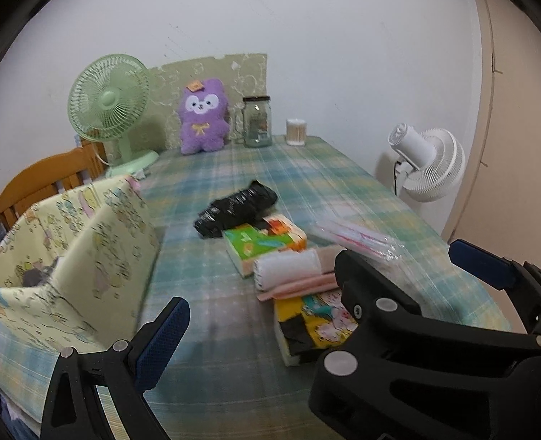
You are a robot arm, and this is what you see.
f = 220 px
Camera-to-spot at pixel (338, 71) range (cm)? The depth is 57.5 centimetres.
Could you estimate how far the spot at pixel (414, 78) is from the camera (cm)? 59.3 centimetres.
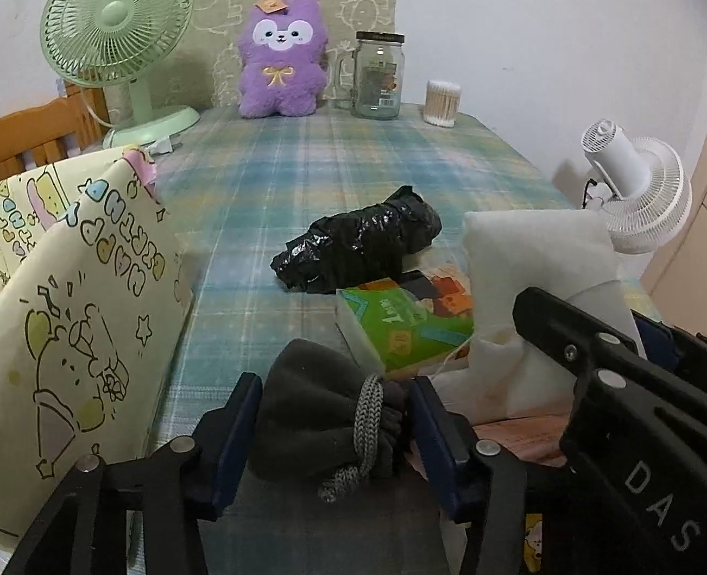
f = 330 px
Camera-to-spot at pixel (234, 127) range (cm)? The depth is 41.2 centimetres.
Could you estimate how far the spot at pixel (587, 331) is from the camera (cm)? 8.1 centimetres.
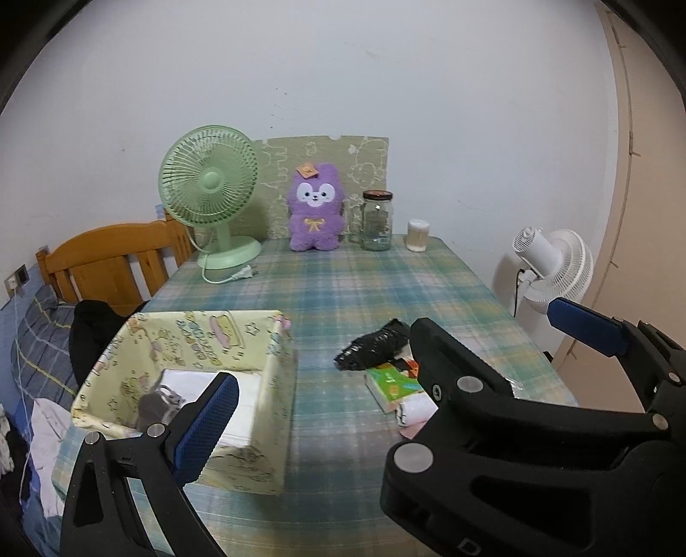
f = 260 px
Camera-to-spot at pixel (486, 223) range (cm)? The depth is 73.1 centimetres.
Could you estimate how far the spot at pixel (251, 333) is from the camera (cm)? 25.8 centimetres.
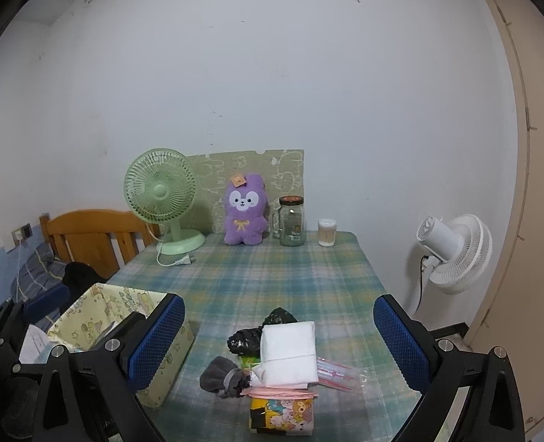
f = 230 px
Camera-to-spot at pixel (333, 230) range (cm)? The depth is 64.8 centimetres.
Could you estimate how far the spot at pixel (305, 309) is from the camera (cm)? 40.5 centimetres.
